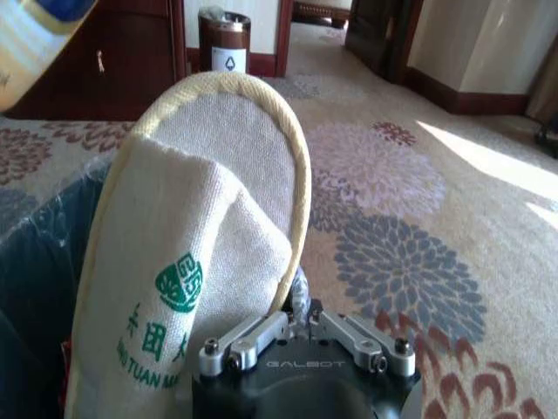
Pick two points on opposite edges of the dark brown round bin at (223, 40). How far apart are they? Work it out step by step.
True size ~ 19.6 cm
Opposite edges: (199, 40), (249, 42)
Size in pixels = sqrt((249 - 199)**2 + (42 - 40)**2) = 50 px
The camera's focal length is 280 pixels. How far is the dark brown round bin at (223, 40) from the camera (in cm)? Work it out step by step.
Distance = focal length * true size / size in pixels = 280 * 19.6 / 50 = 109.8 cm
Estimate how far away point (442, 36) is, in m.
1.659
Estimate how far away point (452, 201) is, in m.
0.955
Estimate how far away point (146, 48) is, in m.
0.975
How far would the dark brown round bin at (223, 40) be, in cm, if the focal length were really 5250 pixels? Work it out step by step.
Distance = focal length * true size / size in pixels = 5250 * 19.6 / 50 = 2058.0 cm
